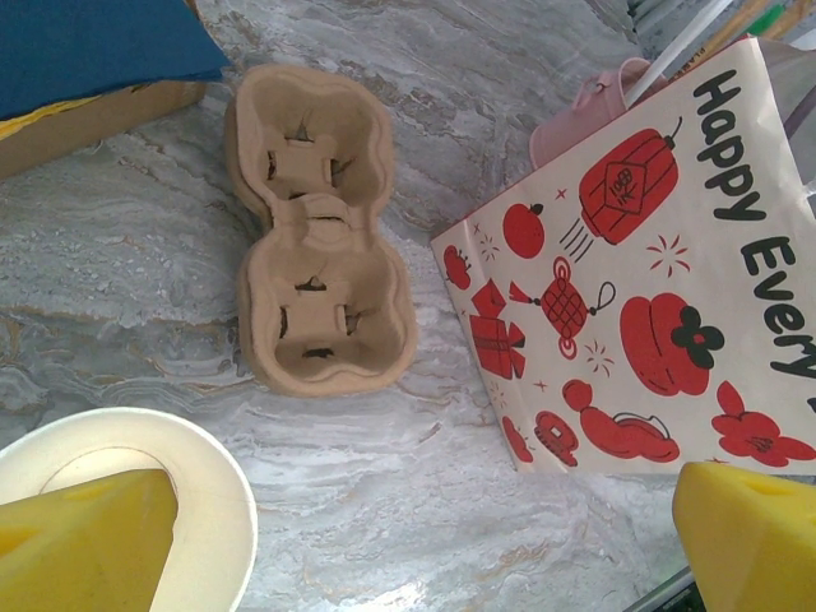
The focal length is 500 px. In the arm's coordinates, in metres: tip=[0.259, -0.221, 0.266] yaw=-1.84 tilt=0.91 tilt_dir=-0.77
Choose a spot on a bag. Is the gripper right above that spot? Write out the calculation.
Bag: pixel (633, 287)
Spot straight below the gripper: (201, 477)
Gap right in the picture ≈ 0.167 m
Gap up in the picture ≈ 0.094 m
Picture right, in the arm's axes = (cos(yaw), sin(yaw)) = (cos(-1.84), sin(-1.84)) = (-0.266, -0.964)
Picture up, in the arm's axes = (-sin(yaw), cos(yaw)) = (0.964, -0.266)
Move = gap right * picture right + gap up * picture up = 0.167 * (-0.266, -0.964) + 0.094 * (0.964, -0.266) = (0.046, -0.186) m
Goal = tip + move = (0.259, -0.221) + (0.046, -0.186) = (0.305, -0.407) m
Length of the move = sqrt(0.046^2 + (-0.186)^2) = 0.192 m
Lined up (within 0.02 m)? 0.192 >= 0.02, so no
